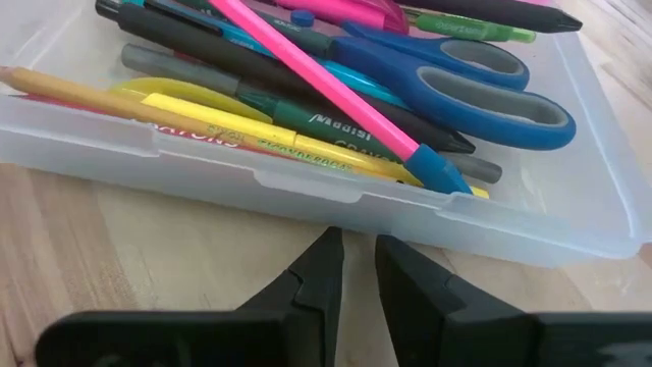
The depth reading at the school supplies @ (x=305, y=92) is 10.8 centimetres.
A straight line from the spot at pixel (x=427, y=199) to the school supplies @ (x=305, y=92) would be 5.2 centimetres long.
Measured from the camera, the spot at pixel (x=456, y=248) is 11.3 centimetres away.
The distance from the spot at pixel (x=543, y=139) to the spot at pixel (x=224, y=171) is 9.7 centimetres.
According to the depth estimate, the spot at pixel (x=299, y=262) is 8.0 centimetres from the camera.
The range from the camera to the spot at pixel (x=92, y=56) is 12.3 centimetres.
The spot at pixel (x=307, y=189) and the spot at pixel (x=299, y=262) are 2.0 centimetres apart.
